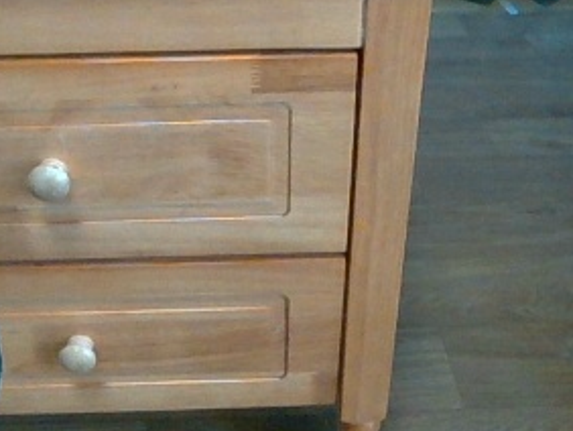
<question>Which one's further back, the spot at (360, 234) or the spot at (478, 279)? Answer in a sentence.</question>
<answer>Of the two, the spot at (360, 234) and the spot at (478, 279), the farther is the spot at (478, 279).</answer>
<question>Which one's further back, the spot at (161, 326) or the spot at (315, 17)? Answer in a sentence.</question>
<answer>Of the two, the spot at (161, 326) and the spot at (315, 17), the farther is the spot at (161, 326).</answer>
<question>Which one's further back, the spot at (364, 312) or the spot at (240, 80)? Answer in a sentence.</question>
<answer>Of the two, the spot at (364, 312) and the spot at (240, 80), the farther is the spot at (364, 312).</answer>
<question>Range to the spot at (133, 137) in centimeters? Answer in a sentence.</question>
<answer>Seen from the camera, the spot at (133, 137) lies at a depth of 47.9 cm.</answer>
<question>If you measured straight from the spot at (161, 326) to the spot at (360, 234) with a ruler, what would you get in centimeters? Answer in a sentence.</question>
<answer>Going straight from the spot at (161, 326) to the spot at (360, 234) covers 15.6 cm.</answer>
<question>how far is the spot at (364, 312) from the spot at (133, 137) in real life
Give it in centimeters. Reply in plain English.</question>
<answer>Straight-line distance, the spot at (133, 137) to the spot at (364, 312): 20.9 cm.</answer>
